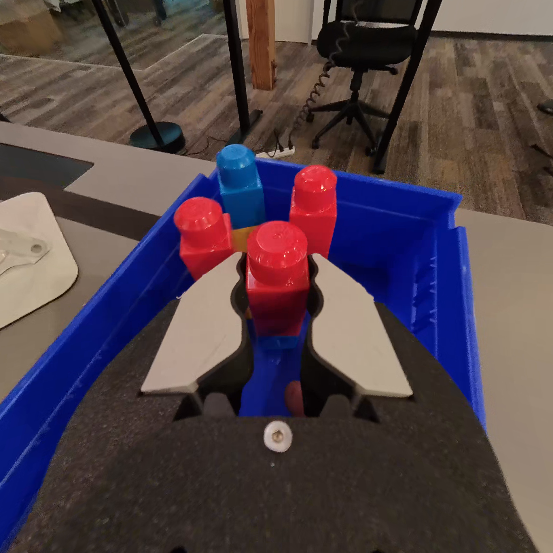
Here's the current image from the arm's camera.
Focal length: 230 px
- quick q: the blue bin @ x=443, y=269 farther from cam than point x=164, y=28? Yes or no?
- no
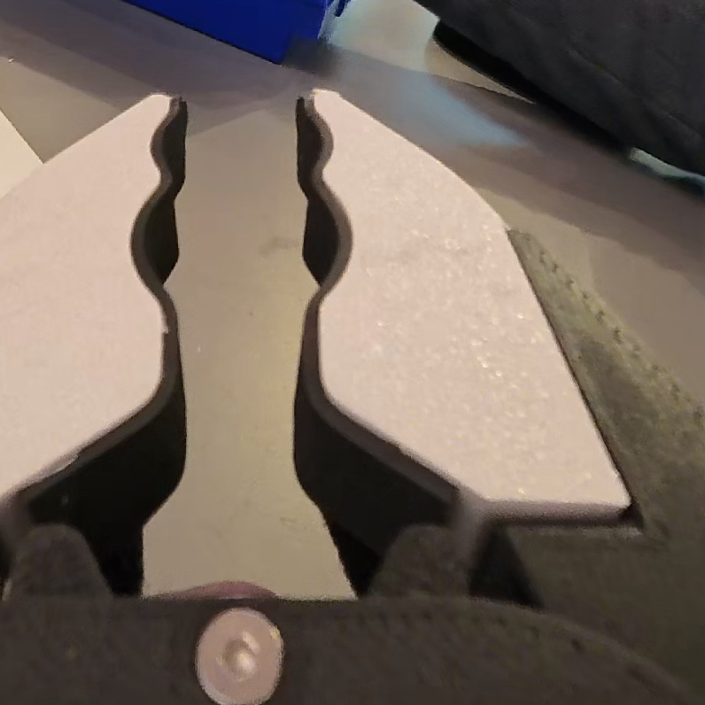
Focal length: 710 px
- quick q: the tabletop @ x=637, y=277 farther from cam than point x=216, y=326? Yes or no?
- yes
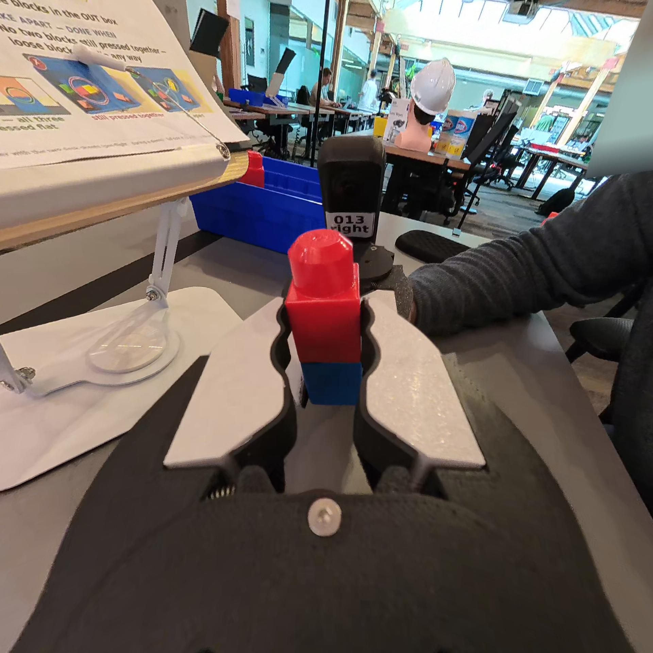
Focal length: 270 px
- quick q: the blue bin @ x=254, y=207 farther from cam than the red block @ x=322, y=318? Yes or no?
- yes
